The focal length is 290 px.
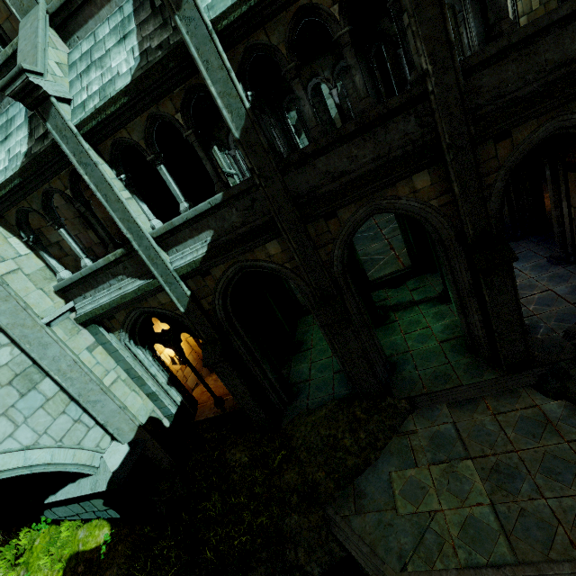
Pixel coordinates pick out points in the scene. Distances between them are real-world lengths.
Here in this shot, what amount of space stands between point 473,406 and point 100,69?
10354 millimetres

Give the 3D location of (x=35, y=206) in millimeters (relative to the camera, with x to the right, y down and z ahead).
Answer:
(-5889, -1900, 6719)

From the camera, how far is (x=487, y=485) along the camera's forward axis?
5117 mm

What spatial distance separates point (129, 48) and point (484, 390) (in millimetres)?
10043

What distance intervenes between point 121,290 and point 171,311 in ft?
4.24

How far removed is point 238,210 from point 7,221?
234 inches

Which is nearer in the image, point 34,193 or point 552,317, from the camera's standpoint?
point 34,193

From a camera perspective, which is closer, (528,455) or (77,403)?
(528,455)

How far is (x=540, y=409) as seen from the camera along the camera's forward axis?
18.8 feet

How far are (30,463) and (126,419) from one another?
1.95 m

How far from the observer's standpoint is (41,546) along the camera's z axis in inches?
305

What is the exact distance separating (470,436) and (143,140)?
8.95 m

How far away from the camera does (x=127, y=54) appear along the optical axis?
5289 mm

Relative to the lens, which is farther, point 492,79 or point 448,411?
point 448,411

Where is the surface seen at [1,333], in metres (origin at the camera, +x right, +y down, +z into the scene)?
(-6.37, 1.01, 6.40)

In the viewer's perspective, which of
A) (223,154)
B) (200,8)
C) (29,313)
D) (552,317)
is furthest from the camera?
(223,154)

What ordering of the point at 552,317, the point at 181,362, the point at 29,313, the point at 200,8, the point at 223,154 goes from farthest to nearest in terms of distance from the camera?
the point at 223,154 > the point at 181,362 > the point at 552,317 > the point at 29,313 > the point at 200,8

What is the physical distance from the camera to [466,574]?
14.1ft

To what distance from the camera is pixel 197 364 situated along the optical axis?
37.6 ft

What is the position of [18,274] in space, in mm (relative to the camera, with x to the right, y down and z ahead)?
(-6457, -334, 6898)

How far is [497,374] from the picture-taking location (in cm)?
654

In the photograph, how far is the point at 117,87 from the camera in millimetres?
5188

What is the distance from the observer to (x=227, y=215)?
616 cm
